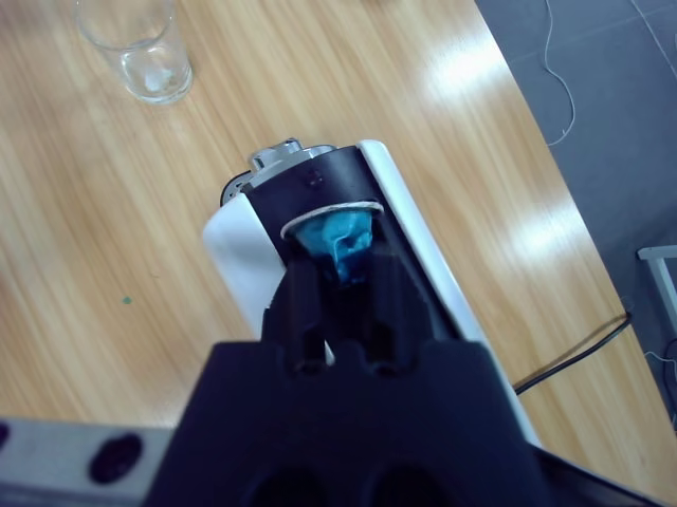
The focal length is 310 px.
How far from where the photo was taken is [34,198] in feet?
0.925

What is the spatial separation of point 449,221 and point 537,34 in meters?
1.585

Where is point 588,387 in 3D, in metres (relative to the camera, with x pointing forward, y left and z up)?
(0.407, -0.316, -0.156)

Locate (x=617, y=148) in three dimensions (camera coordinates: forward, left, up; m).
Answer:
(1.438, -1.257, 0.559)

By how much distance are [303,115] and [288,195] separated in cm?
27.4

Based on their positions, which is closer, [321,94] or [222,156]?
[222,156]

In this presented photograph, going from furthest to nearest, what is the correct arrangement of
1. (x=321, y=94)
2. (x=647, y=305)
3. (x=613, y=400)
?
(x=647, y=305) → (x=613, y=400) → (x=321, y=94)

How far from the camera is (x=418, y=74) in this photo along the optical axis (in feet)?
1.260

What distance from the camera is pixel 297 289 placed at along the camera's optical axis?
0.086 meters

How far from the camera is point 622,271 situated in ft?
4.593

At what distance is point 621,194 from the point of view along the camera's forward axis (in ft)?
4.671

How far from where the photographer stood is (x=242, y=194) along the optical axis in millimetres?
116

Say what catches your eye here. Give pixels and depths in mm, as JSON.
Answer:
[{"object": "blue capsule", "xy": [341, 238], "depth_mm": 105}]

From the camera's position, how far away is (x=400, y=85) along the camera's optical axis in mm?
377

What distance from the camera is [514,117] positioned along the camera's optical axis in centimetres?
41.4

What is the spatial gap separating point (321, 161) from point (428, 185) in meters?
0.287

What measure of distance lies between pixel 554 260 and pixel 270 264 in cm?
41.9

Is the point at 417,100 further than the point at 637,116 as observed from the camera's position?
No
